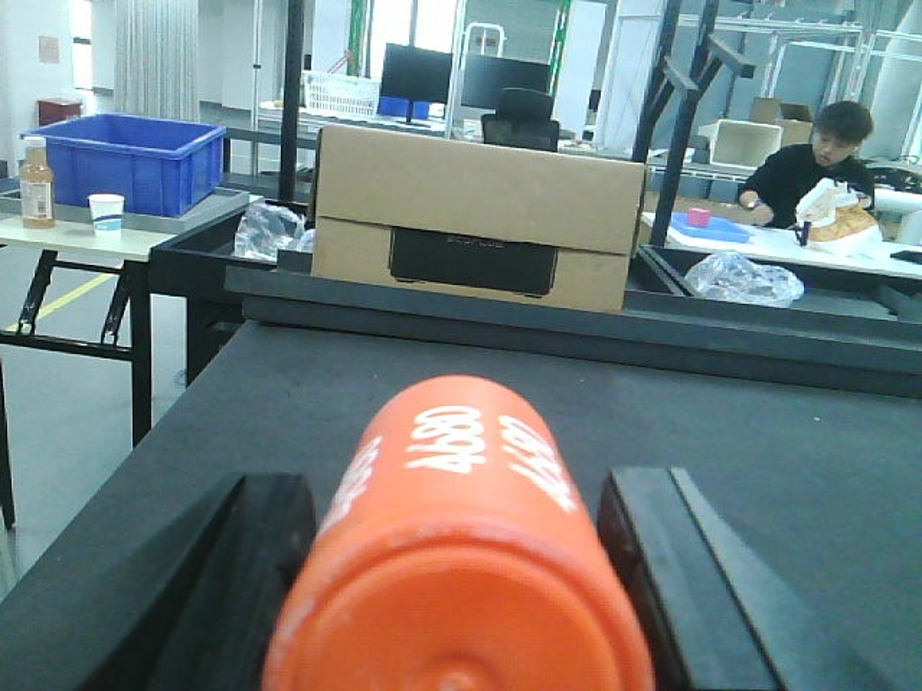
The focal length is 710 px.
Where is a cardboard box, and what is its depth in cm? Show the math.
Position in the image: (418, 212)
Edge pixels: (318, 199), (635, 240)
Apparent size = sqrt((635 - 318)^2 + (240 - 199)^2) = 320 px
Real size: about 44.9 cm
Distance from the camera = focal length * real size / apparent size = 710 * 44.9 / 320 = 99.6 cm
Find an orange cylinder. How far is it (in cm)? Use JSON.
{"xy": [455, 575], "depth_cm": 8.4}
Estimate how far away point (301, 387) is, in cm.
86.0
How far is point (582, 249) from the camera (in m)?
1.015
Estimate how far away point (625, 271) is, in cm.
102.4
